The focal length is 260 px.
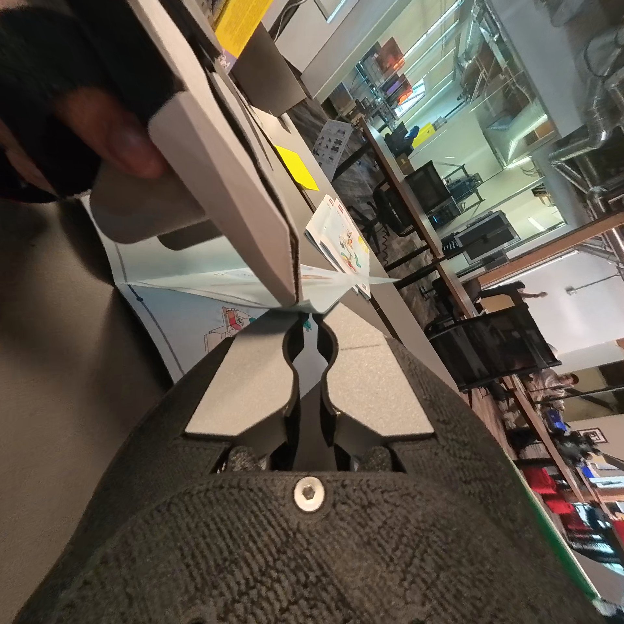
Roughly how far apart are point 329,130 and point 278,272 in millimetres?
2577

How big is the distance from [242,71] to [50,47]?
0.49 m

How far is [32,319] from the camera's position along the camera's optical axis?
119 mm

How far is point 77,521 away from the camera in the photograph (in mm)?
103

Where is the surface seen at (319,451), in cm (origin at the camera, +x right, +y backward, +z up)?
(0.6, -21.1, -11.3)

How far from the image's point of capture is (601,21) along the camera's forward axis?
119.07 inches

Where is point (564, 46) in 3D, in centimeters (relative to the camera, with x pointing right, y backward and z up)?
(309.8, -321.0, 325.7)

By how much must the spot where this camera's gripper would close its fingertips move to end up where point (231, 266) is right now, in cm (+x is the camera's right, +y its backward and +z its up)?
(-6.7, -6.6, 2.4)

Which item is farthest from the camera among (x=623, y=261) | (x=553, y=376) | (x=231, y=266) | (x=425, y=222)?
(x=623, y=261)

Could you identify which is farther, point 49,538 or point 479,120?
point 479,120

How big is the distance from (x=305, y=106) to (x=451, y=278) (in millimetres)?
3460

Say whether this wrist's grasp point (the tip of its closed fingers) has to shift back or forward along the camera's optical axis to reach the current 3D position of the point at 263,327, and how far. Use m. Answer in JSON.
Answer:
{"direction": "back", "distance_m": 0.051}

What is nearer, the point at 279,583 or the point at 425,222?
the point at 279,583

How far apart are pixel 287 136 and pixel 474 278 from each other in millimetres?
4937

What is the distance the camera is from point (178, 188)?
8.2 cm

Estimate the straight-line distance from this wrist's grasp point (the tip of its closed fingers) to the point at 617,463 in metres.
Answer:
5.83

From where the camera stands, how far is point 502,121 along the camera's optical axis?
15.730ft

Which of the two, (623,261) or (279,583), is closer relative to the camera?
(279,583)

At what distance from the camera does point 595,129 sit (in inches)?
127.63

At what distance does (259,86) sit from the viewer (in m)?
0.44

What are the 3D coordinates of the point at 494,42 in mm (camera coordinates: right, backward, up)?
(2995, -4304, 4432)

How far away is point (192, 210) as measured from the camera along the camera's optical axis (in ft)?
0.27

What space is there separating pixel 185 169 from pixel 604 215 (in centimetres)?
562.4

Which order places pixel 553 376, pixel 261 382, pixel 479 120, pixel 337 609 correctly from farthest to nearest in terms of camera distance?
pixel 479 120
pixel 553 376
pixel 261 382
pixel 337 609

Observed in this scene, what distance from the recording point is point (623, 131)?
10.242 ft

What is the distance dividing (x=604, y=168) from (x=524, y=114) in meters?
1.71

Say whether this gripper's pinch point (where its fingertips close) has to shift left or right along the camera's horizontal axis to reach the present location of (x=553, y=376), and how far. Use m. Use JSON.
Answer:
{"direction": "right", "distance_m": 3.228}
